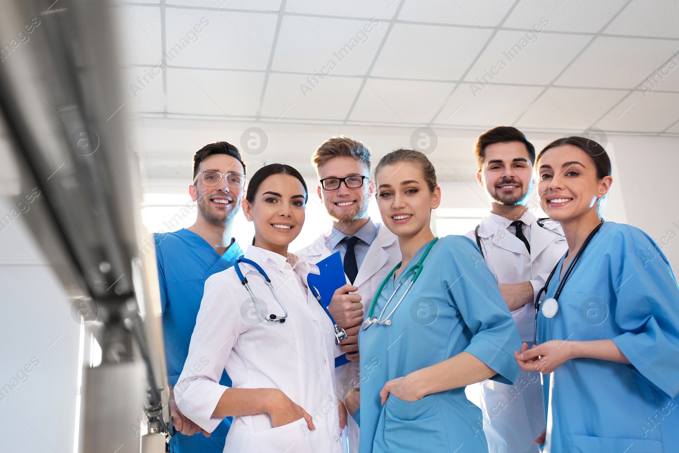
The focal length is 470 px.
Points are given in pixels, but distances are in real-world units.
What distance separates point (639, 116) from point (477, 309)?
4770mm

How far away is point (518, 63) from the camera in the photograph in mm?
3809

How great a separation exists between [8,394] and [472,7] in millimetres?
3843

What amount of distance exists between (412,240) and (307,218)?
355cm

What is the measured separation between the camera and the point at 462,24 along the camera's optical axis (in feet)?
11.0

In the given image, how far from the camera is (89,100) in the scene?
8.2 inches

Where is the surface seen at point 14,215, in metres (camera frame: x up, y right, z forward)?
(0.01, -0.21, 0.31)

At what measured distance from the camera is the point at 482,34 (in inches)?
137

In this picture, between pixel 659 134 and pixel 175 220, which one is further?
pixel 659 134

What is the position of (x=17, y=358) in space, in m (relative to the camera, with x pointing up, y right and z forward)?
(-0.66, -1.62, 2.34)

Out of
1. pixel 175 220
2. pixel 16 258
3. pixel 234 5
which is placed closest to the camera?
pixel 16 258

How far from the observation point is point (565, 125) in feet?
15.8

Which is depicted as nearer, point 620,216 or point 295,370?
point 295,370

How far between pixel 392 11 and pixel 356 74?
0.72 m

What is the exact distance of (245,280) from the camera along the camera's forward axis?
1.11m

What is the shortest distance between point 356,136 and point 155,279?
436cm

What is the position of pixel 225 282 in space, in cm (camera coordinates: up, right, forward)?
(-13, -27, 112)

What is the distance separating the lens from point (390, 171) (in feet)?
4.45

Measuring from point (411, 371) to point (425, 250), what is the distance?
1.02ft

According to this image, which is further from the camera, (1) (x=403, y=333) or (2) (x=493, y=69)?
(2) (x=493, y=69)

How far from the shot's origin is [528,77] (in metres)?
3.99

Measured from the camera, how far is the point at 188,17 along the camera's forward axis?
308cm

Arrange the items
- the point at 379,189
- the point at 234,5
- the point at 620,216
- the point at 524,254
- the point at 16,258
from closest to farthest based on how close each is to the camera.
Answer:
1. the point at 16,258
2. the point at 379,189
3. the point at 524,254
4. the point at 234,5
5. the point at 620,216
